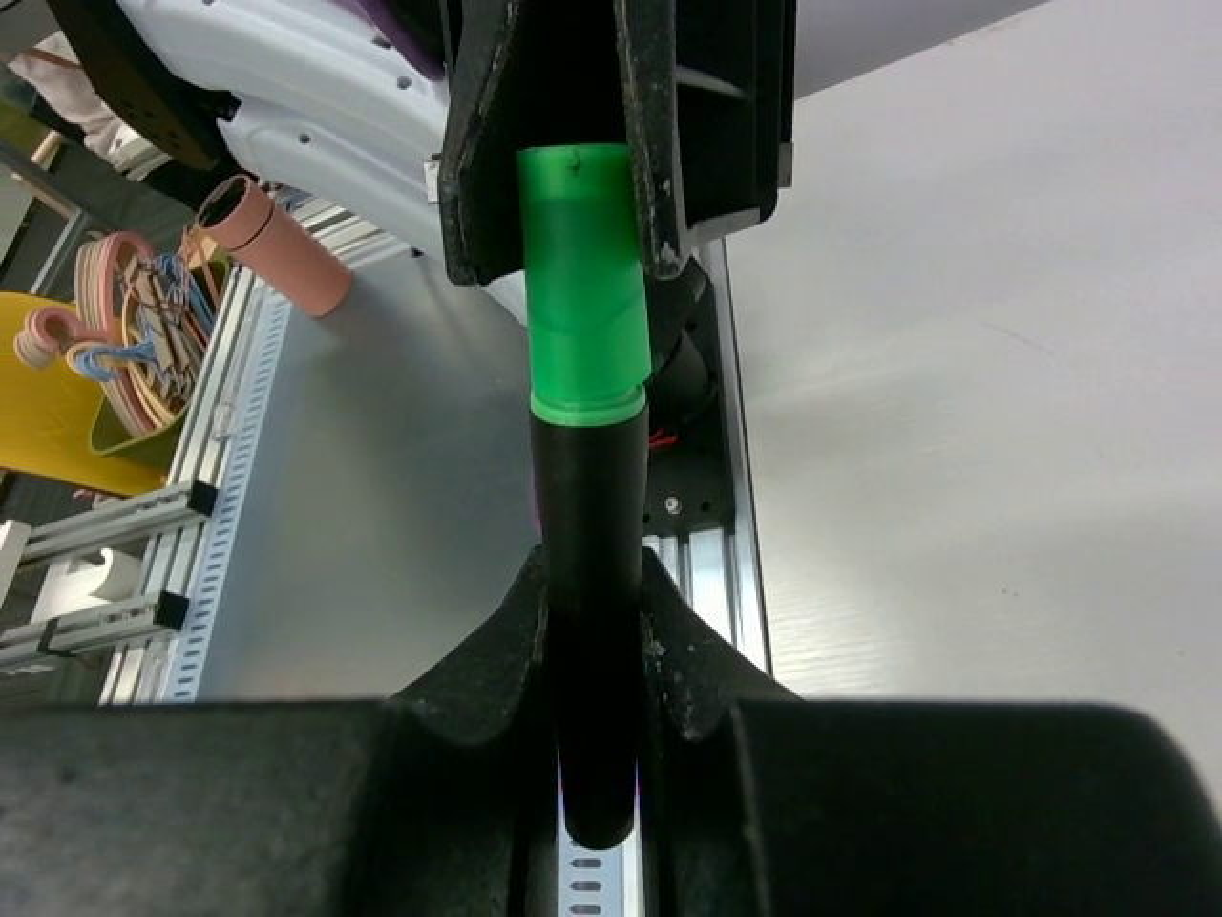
> What's the actual width across the green cap located at <579, 268>? In mm, please.
14 millimetres.
> What is the distance between the dark pen located at <587, 488> and the green cap located at <579, 268>, measured point to point? In mm, please.
28 millimetres.
> Whats the length of the green cap located at <579, 268>
In mm, please.
32 millimetres.
> Depth estimate for the dark pen located at <587, 488>, please. In mm, please.
96 millimetres.
